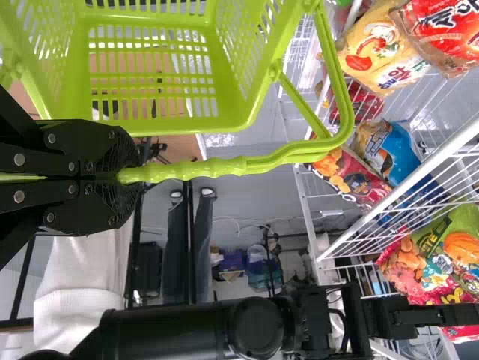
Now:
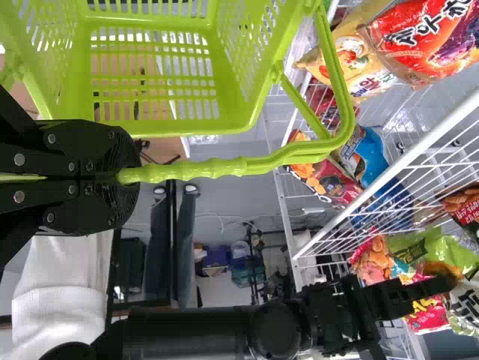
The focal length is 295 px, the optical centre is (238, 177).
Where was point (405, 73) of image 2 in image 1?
[440, 59]
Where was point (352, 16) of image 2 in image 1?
[383, 0]
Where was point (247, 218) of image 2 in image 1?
[263, 222]
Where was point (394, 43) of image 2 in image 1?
[430, 26]
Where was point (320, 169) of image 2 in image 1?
[344, 166]
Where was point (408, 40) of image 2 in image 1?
[446, 21]
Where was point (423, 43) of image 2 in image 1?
[462, 25]
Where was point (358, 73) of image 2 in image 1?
[387, 62]
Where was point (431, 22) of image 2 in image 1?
[473, 1]
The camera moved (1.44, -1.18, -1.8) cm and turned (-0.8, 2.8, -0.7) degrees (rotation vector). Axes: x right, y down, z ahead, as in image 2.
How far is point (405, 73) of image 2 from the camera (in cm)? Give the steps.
Same point in image 1: (440, 59)
Lens distortion: small
Without the rotation = (440, 59) rotated by (0.8, -2.8, 0.7) degrees = (422, 60)
Shift in x = 422 - 405 = 17 px
Pixels from centre = 422 - 238 = 184 px
Depth = (focal length × move right - pixels from centre × move ahead) / shift = (295 × 1.44 - 184 × (-1.8)) / 17 = (424.8 - (-331.2)) / 17 = 756 / 17 = 44.5 cm
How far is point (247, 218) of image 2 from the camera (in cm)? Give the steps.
Same point in image 1: (263, 222)
Lens distortion: small
Without the rotation = (263, 222) rotated by (0.8, -2.8, 0.7) degrees = (248, 218)
Shift in x = 248 - 247 = 1 px, too small to triangulate
Depth ≈ 322.1 cm
